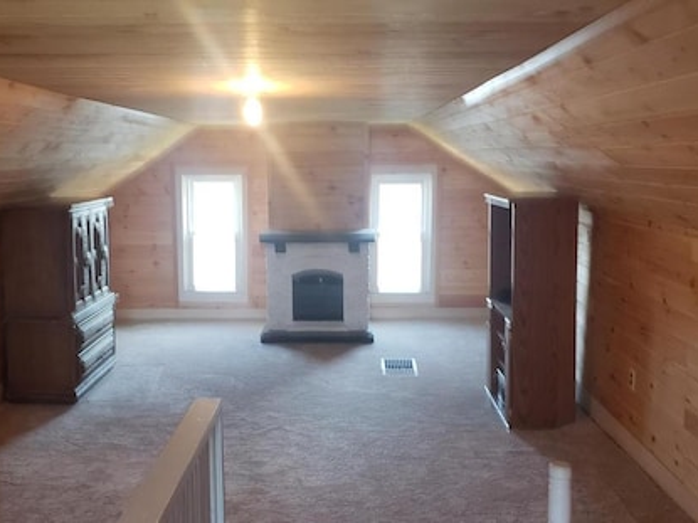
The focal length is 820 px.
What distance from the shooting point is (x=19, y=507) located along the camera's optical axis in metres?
3.93

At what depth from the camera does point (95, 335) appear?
603 cm

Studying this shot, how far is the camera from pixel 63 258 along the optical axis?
5.55 m

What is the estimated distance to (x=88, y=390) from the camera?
5854 millimetres

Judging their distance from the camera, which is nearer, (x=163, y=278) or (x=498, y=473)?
(x=498, y=473)

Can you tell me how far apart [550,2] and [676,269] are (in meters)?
2.59

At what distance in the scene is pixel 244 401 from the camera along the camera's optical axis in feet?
18.7

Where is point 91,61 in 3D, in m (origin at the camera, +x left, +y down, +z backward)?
(0.92, -0.72, -2.88)

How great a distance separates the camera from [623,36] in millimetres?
2197

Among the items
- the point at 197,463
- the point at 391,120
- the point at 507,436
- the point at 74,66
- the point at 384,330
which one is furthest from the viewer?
the point at 384,330

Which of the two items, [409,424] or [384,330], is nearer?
[409,424]

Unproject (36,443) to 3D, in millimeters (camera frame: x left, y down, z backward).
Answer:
(1884, 1094, -4826)

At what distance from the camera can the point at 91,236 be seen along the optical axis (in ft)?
20.0

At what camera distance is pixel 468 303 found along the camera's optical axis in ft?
28.4

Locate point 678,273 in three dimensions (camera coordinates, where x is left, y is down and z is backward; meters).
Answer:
(-1.65, 0.06, -4.21)

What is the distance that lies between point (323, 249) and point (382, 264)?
4.34ft

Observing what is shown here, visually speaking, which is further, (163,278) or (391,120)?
(163,278)

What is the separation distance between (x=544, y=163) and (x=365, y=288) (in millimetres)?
3099

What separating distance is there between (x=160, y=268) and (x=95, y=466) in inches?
167

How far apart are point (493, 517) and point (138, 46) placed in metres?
2.67

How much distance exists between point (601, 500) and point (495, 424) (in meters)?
1.20

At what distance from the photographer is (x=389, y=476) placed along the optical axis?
14.4ft

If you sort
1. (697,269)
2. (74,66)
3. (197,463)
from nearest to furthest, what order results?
1. (197,463)
2. (74,66)
3. (697,269)
